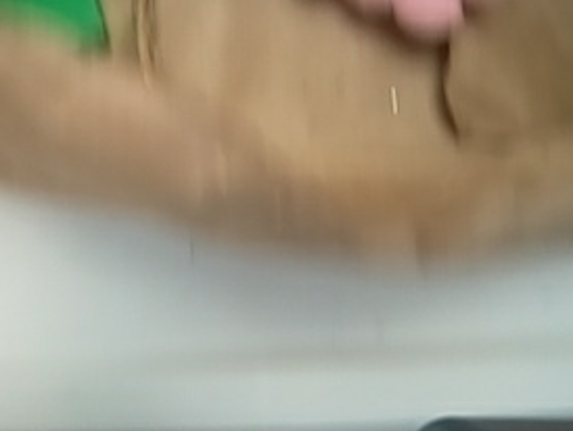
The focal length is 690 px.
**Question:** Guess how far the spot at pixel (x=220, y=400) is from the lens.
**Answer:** About 9.6 inches from the camera.

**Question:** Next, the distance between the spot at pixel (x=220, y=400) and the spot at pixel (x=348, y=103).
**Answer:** Around 4.4 inches, point to point.

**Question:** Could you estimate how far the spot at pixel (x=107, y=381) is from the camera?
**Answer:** The spot at pixel (x=107, y=381) sits about 9.3 inches away.

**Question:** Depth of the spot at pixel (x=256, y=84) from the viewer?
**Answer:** Looks like 9.4 inches.

